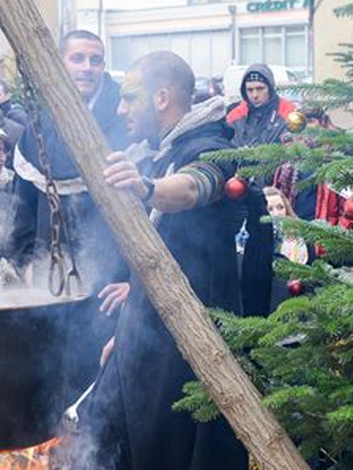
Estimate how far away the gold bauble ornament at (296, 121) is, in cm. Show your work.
Edge pixels: (296, 110), (296, 132)
Actual size ~ 7.5 cm
Size in pixels = 132 - 110 = 22 px
Focal length ~ 1420 px
Depth = focal length * actual size / size in pixels = 1420 * 7.5 / 22 = 484.1 cm
